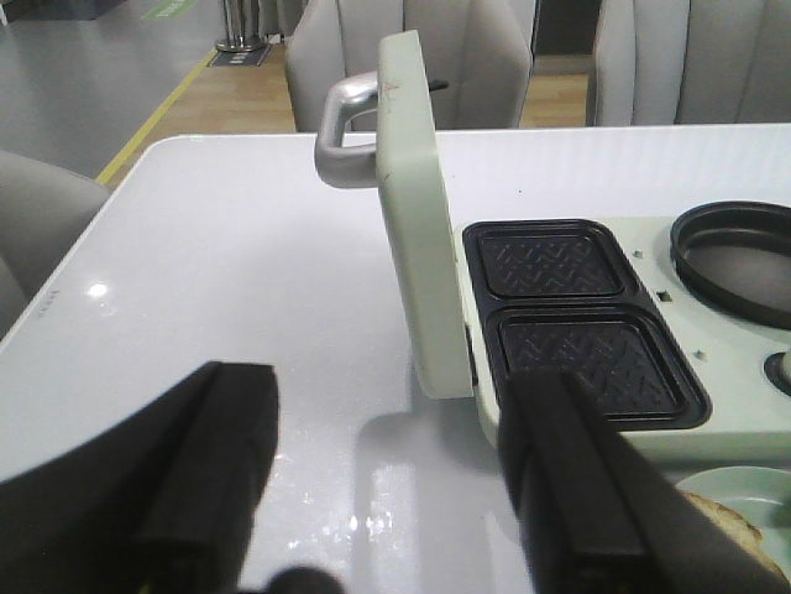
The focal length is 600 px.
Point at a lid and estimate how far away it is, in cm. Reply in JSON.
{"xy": [408, 160], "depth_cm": 28.8}
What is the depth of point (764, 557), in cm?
35.9
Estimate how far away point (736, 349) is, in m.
0.436
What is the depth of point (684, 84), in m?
1.331
